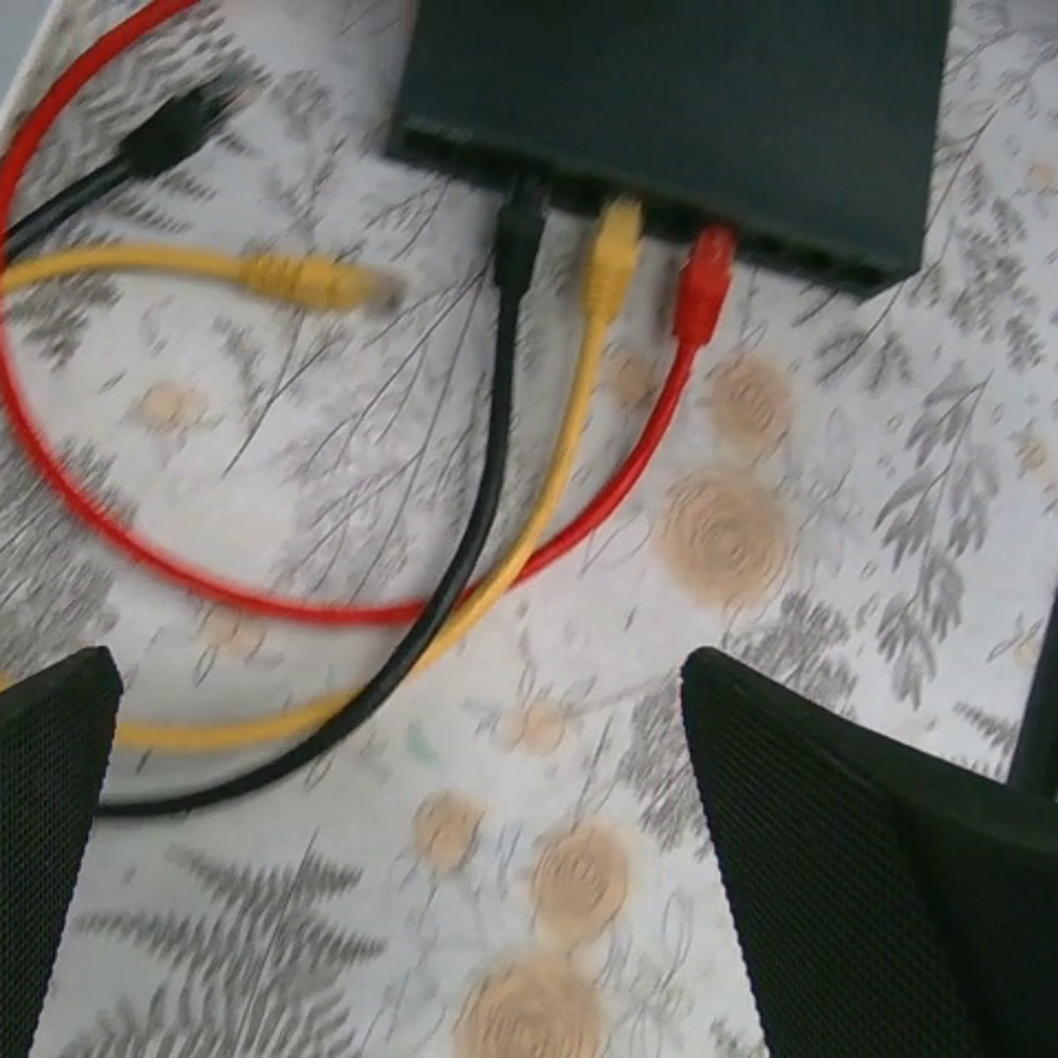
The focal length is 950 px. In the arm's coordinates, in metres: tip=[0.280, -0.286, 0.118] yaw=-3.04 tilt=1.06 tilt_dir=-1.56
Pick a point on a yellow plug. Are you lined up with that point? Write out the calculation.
Yellow plug: at (325, 285)
Where the gripper would land if it went straight down: (341, 680)
Gap right in the image ≈ -0.007 m
Gap up in the image ≈ 0.105 m
Image right, in the arm's axes = (cos(yaw), sin(yaw)) = (cos(-3.04), sin(-3.04)) = (-0.995, -0.101)
Image up, in the arm's axes = (-sin(yaw), cos(yaw)) = (0.101, -0.995)
Move = gap right × image right + gap up × image up = -0.007 × (-0.995, -0.101) + 0.105 × (0.101, -0.995) = (0.018, -0.104) m
New position = tip + move = (0.280, -0.286) + (0.018, -0.104) = (0.298, -0.390) m
Length of the move = √(0.018² + (-0.104)²) = 0.106 m
Lined up (within 0.02 m)? 0.106 ≥ 0.02, so no
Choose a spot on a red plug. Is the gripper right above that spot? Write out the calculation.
Red plug: at (713, 252)
Where the gripper would land if it went straight down: (341, 680)
Gap right in the image ≈ 0.103 m
Gap up in the image ≈ 0.121 m
Image right, in the arm's axes = (cos(yaw), sin(yaw)) = (cos(-3.04), sin(-3.04)) = (-0.995, -0.101)
Image up, in the arm's axes = (-sin(yaw), cos(yaw)) = (0.101, -0.995)
Move = gap right × image right + gap up × image up = 0.103 × (-0.995, -0.101) + 0.121 × (0.101, -0.995) = (-0.090, -0.131) m
New position = tip + move = (0.280, -0.286) + (-0.090, -0.131) = (0.190, -0.417) m
Length of the move = √((-0.090)² + (-0.131)²) = 0.159 m
Lined up (within 0.02 m)? 0.159 ≥ 0.02, so no
